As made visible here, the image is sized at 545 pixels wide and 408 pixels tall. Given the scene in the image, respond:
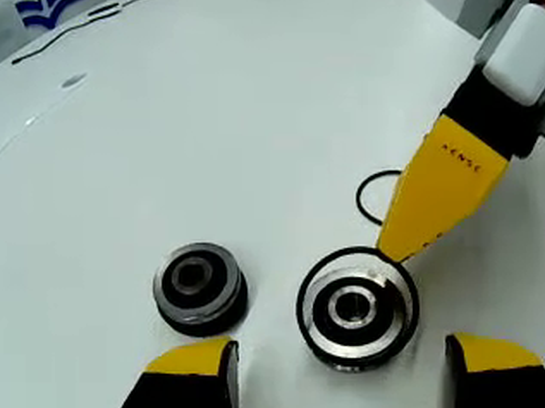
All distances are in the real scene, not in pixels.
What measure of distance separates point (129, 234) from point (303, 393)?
0.14 m

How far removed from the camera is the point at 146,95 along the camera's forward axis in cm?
34.7

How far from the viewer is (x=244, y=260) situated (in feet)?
0.61

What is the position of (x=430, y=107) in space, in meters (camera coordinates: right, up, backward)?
(0.122, 0.075, -0.257)

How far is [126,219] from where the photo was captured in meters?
0.22

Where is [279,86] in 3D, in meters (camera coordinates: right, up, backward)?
(0.004, 0.103, -0.312)

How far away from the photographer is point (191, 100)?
0.32 meters

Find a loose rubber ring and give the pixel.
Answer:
(373,195)

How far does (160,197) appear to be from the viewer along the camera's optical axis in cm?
23.2

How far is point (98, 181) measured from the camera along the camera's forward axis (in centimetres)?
25.6

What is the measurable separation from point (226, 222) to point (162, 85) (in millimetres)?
222

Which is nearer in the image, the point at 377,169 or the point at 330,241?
the point at 330,241

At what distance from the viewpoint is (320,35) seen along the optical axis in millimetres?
398

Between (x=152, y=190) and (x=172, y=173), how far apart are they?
2.0cm

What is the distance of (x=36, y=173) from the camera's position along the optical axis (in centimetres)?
28.3

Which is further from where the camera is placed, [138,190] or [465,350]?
[138,190]

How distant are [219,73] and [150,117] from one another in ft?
0.30

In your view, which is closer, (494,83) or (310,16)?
(494,83)
